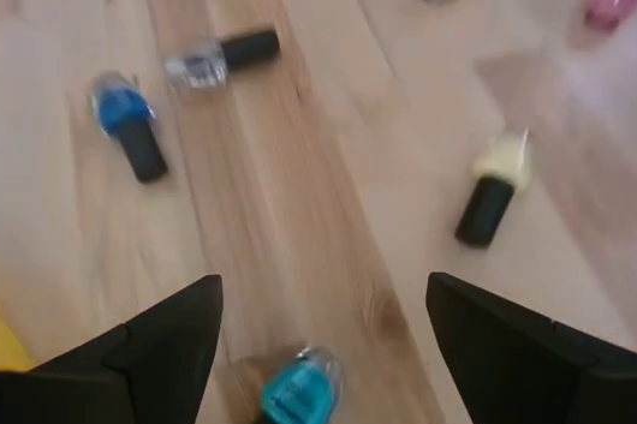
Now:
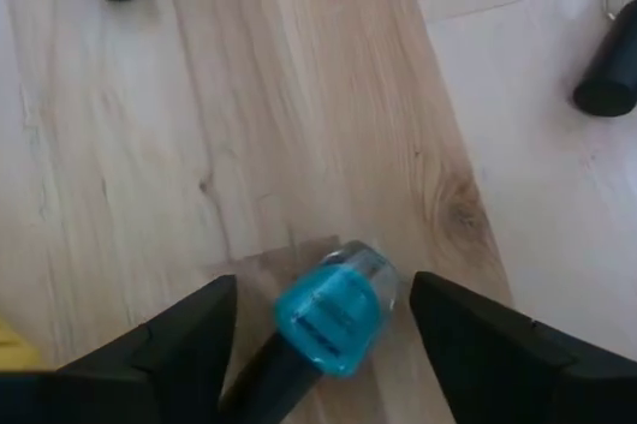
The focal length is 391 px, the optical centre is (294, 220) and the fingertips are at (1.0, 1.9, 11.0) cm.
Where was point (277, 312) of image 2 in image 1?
[262, 397]
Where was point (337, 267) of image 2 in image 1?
[303, 363]
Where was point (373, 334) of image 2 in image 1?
[328, 410]
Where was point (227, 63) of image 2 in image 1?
[224, 222]
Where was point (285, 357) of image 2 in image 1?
out of view
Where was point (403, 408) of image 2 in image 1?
out of view
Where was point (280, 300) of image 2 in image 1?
[264, 389]
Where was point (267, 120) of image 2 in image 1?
[252, 261]
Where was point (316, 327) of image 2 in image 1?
[289, 406]
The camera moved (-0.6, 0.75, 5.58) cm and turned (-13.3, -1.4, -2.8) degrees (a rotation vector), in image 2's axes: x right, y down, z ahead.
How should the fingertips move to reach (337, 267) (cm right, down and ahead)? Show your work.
Match in image 1: (303, 363)
Lens distortion: small
Without the rotation = (303, 363) rotated by (13.3, 1.4, 2.8) degrees = (307, 267)
Parallax in x = 307 - 337 = -30 px
Pixels from centre = 307 - 294 = 13 px
Depth = (focal length · move right - pixels from centre · move ahead) / parallax = (391 · (-0.6) - 13 · 5.58) / (-30) = (-234.6 - 72.54) / (-30) = -307.14 / (-30) = 10.2 cm
Right of the camera = (x - centre x) · depth / focal length = (337 - 294) · 10.2 / 391 = 1.1 cm
Down from the camera = (y - centre y) · depth / focal length = (267 - 220) · 10.2 / 391 = 1.2 cm
Offset = (right, down, depth) - fingertips = (1.1, 1.2, 10.2) - (1.0, 1.9, 11.0) = (0.1, -0.7, -0.8) cm
Between the fingers? yes
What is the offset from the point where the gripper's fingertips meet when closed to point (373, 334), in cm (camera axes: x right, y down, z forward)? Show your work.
Match in image 1: (328, 410)
Lens distortion: small
Without the rotation = (328, 410) rotated by (13.3, 1.4, 2.8) degrees = (328, 309)
Parallax in x = 328 - 373 = -45 px
Pixels from centre = 328 - 294 = 34 px
Depth = (focal length · move right - pixels from centre · move ahead) / parallax = (391 · (-0.6) - 34 · 5.58) / (-45) = (-234.6 - 189.72) / (-45) = -424.32 / (-45) = 9.4 cm
Right of the camera = (x - centre x) · depth / focal length = (373 - 294) · 9.4 / 391 = 1.9 cm
Down from the camera = (y - centre y) · depth / focal length = (334 - 220) · 9.4 / 391 = 2.7 cm
Offset = (right, down, depth) - fingertips = (1.9, 2.7, 9.4) - (1.0, 1.9, 11.0) = (0.9, 0.8, -1.6) cm
Between the fingers? yes
